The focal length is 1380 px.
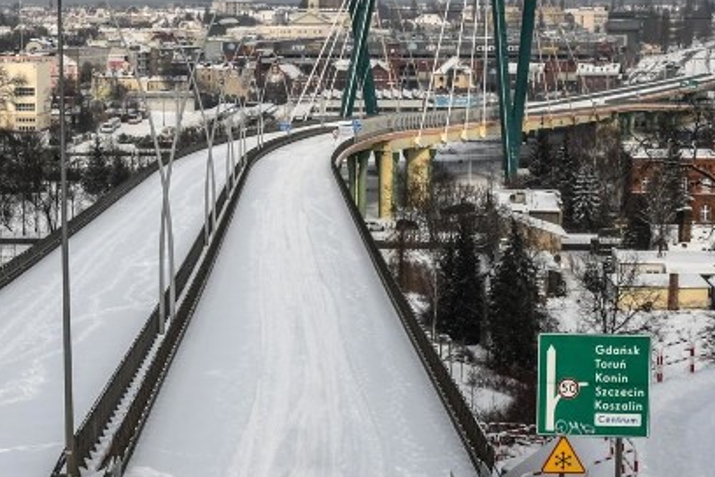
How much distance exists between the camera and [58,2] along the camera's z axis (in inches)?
789

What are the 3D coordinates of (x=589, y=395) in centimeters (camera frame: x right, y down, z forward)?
(297, 202, 1820)

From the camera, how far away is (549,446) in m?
19.3

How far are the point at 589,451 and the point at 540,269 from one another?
145ft

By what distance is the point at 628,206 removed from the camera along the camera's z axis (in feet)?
261

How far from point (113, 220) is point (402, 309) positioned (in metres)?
23.3

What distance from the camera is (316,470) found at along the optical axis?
21332 mm

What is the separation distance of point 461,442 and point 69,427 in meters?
6.90

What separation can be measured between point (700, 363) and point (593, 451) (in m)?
16.1

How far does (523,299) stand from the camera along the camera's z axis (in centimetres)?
5192

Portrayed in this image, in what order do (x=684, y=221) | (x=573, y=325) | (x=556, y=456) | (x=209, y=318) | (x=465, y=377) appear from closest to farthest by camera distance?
(x=556, y=456), (x=209, y=318), (x=465, y=377), (x=573, y=325), (x=684, y=221)

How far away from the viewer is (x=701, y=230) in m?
79.2

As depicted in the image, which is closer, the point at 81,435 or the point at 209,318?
the point at 81,435

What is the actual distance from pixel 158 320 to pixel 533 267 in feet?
95.9

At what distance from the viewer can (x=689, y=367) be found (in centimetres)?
3135

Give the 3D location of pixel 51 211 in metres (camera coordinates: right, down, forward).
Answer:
(-17.18, -1.54, 76.32)

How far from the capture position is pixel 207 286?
1517 inches

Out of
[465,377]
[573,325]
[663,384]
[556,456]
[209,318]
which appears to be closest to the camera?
[556,456]

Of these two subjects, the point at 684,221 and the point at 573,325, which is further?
the point at 684,221

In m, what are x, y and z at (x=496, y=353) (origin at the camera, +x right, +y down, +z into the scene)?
(5.05, 4.21, 51.29)

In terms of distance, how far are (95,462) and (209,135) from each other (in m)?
25.6

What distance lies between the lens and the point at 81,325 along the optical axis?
108 ft

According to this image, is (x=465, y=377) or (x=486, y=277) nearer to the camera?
(x=465, y=377)
